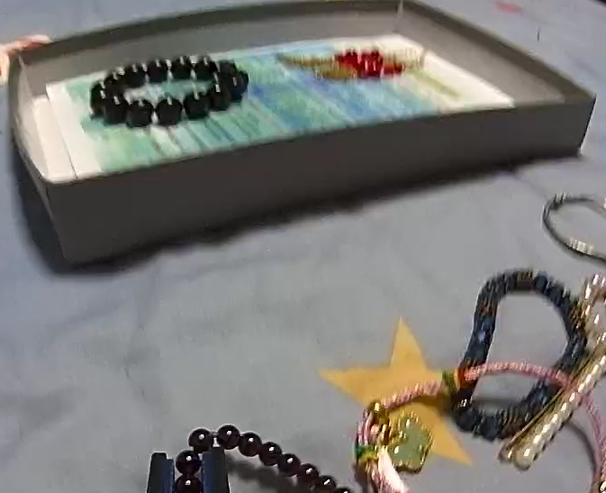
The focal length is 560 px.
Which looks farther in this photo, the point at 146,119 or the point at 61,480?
the point at 146,119

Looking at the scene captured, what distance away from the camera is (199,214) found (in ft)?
0.661

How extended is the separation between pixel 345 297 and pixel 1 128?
21.6 cm

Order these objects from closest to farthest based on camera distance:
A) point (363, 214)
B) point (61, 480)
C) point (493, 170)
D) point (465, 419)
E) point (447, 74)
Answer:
point (61, 480) → point (465, 419) → point (363, 214) → point (493, 170) → point (447, 74)

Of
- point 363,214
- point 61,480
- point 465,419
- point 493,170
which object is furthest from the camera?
point 493,170

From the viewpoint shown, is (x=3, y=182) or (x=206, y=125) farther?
(x=206, y=125)

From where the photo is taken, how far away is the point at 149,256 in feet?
0.642

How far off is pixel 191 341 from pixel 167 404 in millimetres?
24

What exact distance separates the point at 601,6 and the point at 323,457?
0.997 m

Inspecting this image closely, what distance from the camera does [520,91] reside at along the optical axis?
338mm

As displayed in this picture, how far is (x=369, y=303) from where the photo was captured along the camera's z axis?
0.184 metres

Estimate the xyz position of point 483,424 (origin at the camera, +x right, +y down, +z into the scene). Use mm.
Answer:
(57, 51, 157)

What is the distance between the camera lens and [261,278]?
189 millimetres

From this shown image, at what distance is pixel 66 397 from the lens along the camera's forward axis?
139 mm

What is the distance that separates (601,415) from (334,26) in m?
0.328

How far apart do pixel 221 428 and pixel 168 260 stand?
0.078 metres

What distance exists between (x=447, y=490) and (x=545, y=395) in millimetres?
49

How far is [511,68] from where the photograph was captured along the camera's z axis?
34.1 centimetres

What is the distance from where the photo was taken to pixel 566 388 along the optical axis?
0.543ft

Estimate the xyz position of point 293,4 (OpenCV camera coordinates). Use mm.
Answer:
(0, -173, 373)

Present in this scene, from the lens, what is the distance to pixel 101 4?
0.500 metres

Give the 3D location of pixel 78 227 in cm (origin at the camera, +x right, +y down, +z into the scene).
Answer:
(-7.6, -0.8, 18.0)

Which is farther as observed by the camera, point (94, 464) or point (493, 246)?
point (493, 246)
